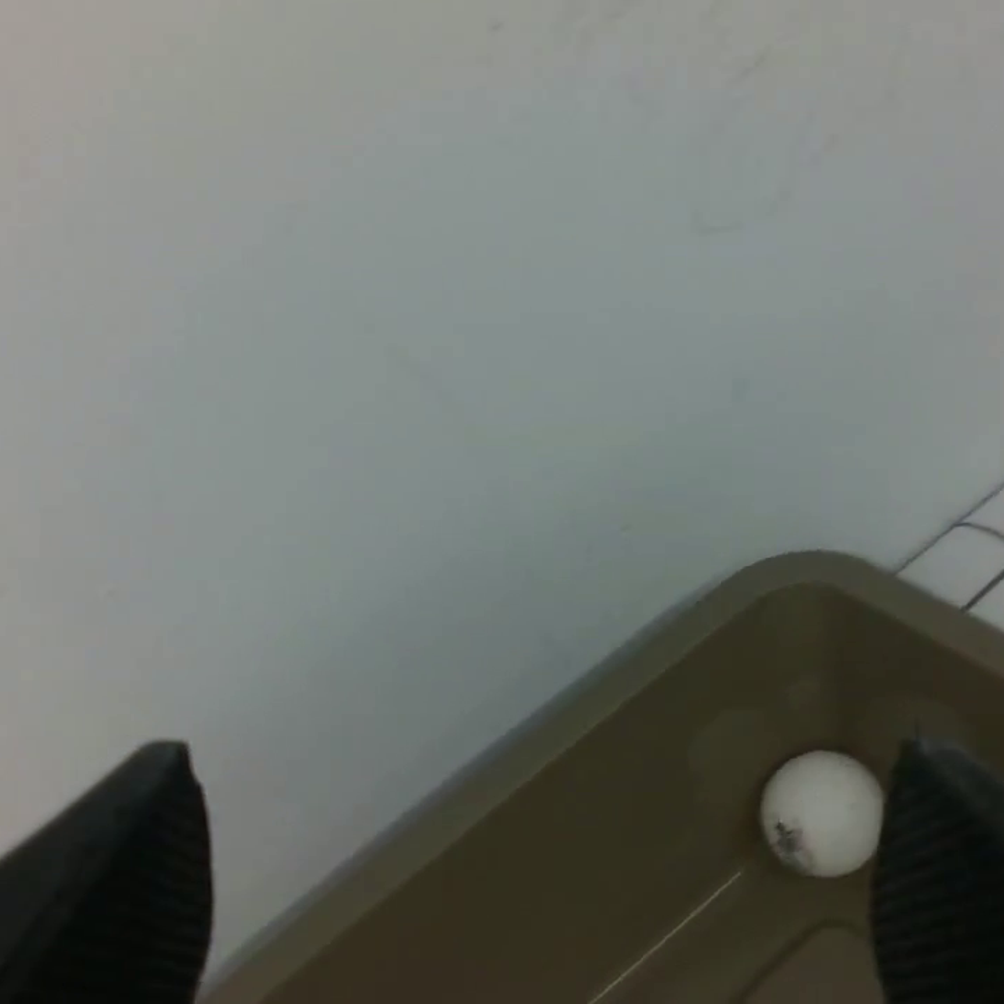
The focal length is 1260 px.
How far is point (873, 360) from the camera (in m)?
0.455
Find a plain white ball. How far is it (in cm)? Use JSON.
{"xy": [822, 792], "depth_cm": 41.4}
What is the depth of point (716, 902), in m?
0.434
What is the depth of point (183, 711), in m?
0.345
